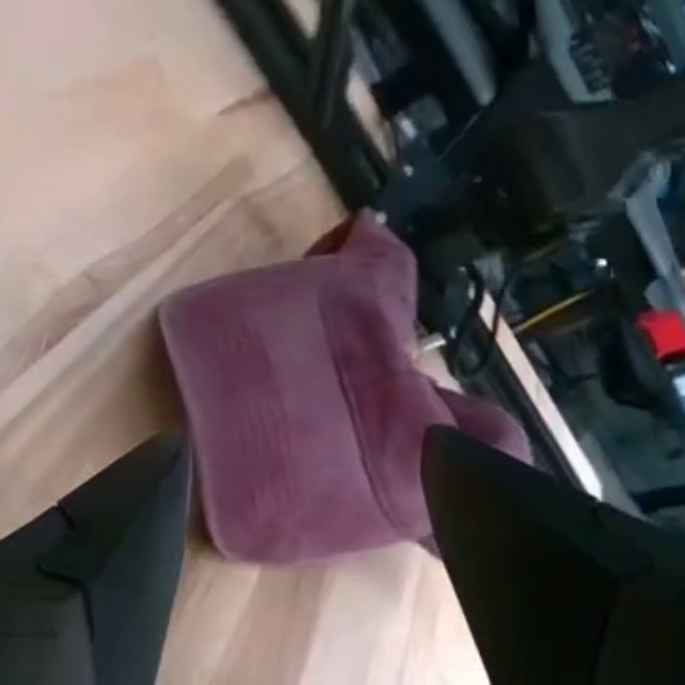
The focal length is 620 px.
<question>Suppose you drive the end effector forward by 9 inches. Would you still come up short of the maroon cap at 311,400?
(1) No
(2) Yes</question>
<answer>1</answer>
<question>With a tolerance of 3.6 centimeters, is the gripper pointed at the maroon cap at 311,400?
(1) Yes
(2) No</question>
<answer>2</answer>
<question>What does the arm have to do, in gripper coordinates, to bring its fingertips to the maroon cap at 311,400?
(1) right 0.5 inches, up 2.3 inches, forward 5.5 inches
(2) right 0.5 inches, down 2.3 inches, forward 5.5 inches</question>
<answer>2</answer>
